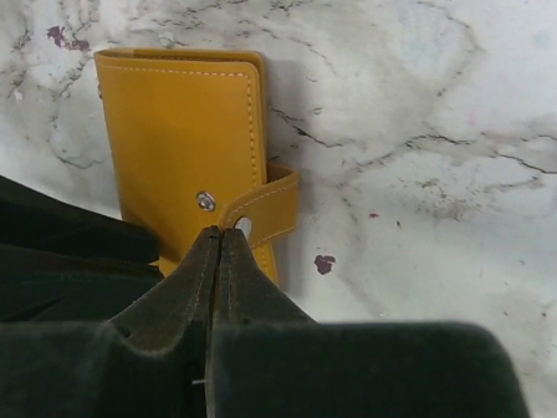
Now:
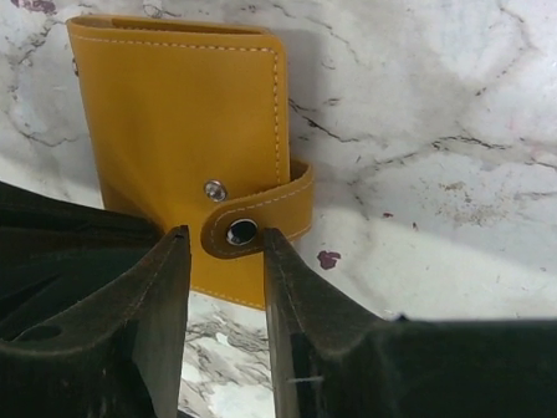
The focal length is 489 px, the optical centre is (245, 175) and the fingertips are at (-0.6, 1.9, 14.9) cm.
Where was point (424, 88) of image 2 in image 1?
[393, 93]
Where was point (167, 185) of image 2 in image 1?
[168, 198]
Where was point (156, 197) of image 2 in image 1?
[160, 208]
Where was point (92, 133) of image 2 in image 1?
[113, 154]
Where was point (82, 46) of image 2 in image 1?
[105, 76]
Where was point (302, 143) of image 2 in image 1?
[293, 151]
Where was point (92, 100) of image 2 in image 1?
[113, 123]
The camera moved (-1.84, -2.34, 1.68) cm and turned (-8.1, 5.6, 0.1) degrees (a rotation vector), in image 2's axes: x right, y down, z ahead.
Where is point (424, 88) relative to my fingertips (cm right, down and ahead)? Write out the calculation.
Match in image 1: (393, 93)
Lens distortion: small
Without the rotation = (393, 93) rotated by (8.1, -5.6, -0.1) degrees = (346, 22)
Disparity in x = 346 - 424 = -78 px
Pixels from centre = 346 - 245 = 101 px
Depth = (focal length × move right - pixels from centre × move ahead) / disparity = (489 × (-1.84) - 101 × 1.68) / (-78) = (-899.76 - 169.68) / (-78) = -1069.44 / (-78) = 13.7 cm
Right of the camera = (x - centre x) × depth / focal length = (424 - 245) × 13.7 / 489 = 5.0 cm
Down from the camera = (y - centre y) × depth / focal length = (88 - 175) × 13.7 / 489 = -2.4 cm
Offset = (right, down, depth) - fingertips = (5.0, -2.4, 13.7) - (-0.6, 1.9, 14.9) = (5.6, -4.3, -1.2) cm
If I closed now, would that point be between the fingertips? no
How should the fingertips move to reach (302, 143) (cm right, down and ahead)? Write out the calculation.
Match in image 1: (293, 151)
Lens distortion: small
Without the rotation = (293, 151) rotated by (8.1, -5.6, -0.1) degrees = (245, 81)
Disparity in y = 81 - 143 = -62 px
Pixels from centre = 81 - 175 = -94 px
Depth = (focal length × move down - pixels from centre × move ahead) / disparity = (489 × (-2.34) - (-94) × 1.68) / (-62) = (-1144.26 - (-157.92)) / (-62) = -986.34 / (-62) = 15.9 cm
Right of the camera = (x - centre x) × depth / focal length = (302 - 245) × 15.9 / 489 = 1.9 cm
Down from the camera = (y - centre y) × depth / focal length = (143 - 175) × 15.9 / 489 = -1.0 cm
Offset = (right, down, depth) - fingertips = (1.9, -1.0, 15.9) - (-0.6, 1.9, 14.9) = (2.5, -2.9, 1.0) cm
If I closed now, would that point be between the fingertips? no
